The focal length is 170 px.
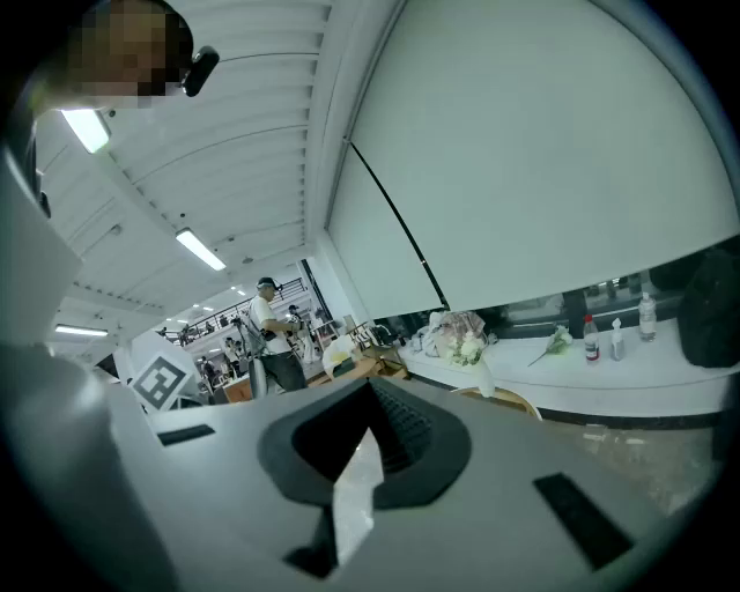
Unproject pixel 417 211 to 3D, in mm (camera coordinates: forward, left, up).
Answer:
(1219, -376, 596)

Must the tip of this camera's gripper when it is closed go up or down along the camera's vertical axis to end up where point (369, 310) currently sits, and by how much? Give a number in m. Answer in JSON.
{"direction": "down", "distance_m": 0.282}

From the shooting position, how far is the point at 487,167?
0.675m

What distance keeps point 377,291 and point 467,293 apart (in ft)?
4.461

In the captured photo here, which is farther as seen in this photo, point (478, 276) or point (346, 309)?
point (346, 309)

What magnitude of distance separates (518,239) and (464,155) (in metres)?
0.536

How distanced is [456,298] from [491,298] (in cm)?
29.5

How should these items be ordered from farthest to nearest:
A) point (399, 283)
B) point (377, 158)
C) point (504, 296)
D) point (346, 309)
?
1. point (346, 309)
2. point (399, 283)
3. point (377, 158)
4. point (504, 296)

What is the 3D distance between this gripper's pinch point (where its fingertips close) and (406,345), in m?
2.097

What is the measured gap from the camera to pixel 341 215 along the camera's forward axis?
239.7cm

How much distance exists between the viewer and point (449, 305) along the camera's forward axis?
132.9cm

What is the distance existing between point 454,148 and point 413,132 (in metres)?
0.351

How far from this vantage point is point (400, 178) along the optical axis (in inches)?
47.67

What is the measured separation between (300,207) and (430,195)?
2.428 m

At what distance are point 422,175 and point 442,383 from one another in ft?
5.677

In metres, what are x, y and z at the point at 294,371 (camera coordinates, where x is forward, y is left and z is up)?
(1.610, 0.745, -0.826)

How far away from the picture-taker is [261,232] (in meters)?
2.795

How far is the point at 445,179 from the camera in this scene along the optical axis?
35.94 inches

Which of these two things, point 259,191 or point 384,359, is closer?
point 259,191

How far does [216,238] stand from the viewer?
2216 millimetres

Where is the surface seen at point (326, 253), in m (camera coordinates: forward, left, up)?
(3.086, 0.743, 0.666)

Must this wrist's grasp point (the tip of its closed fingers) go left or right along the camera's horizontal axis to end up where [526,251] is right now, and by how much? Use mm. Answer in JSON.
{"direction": "right", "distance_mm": 799}

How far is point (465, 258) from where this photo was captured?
1.039m

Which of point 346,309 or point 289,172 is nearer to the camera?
point 289,172

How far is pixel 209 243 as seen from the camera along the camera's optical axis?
86.84 inches

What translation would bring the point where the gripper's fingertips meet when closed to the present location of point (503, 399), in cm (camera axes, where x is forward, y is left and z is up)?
(47.0, -59.9, -42.3)

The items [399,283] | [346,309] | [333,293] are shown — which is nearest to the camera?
[399,283]
